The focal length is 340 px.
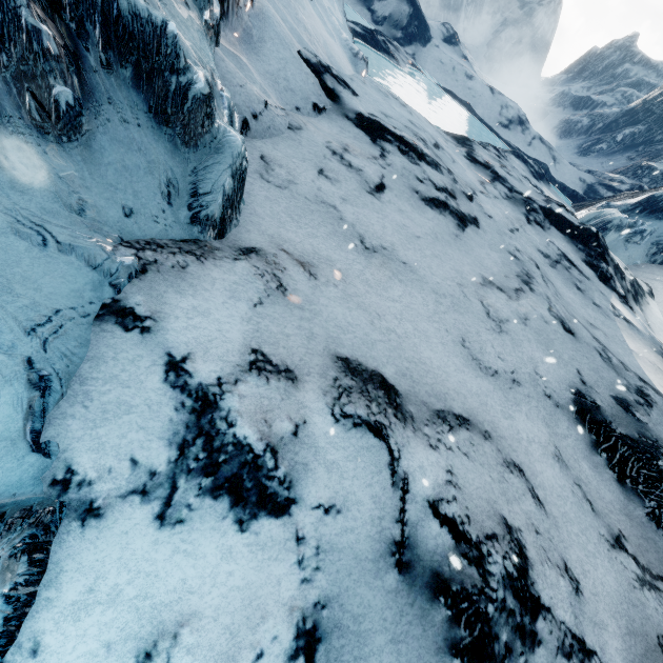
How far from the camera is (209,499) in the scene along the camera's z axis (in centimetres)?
239

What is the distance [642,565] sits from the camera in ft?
15.6

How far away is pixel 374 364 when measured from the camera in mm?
4167

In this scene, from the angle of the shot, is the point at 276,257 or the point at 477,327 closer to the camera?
the point at 276,257

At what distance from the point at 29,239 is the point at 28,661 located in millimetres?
2597

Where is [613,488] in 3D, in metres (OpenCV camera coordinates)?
(4.69, 2.63, 5.64)

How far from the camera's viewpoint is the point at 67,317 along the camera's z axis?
8.31 feet

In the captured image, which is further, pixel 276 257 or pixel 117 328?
pixel 276 257

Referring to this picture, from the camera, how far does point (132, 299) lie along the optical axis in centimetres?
292

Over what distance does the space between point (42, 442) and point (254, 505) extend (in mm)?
1457

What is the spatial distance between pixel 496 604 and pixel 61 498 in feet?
11.5

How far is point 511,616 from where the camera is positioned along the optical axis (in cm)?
301

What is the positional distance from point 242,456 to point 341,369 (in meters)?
1.49

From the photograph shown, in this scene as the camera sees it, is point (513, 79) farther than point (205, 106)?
Yes

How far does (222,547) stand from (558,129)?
261 feet

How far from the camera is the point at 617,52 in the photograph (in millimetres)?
75209

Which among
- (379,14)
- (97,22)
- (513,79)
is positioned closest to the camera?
(97,22)

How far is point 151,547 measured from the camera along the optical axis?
2.12 m

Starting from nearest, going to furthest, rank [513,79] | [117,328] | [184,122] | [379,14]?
[117,328] → [184,122] → [379,14] → [513,79]

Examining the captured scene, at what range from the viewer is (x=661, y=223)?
22.0 metres

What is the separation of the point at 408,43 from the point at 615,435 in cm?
4565

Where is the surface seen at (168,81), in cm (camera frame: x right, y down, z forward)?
(-170, -261, 352)

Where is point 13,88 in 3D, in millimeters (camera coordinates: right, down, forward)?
(-2405, -1830, 2528)
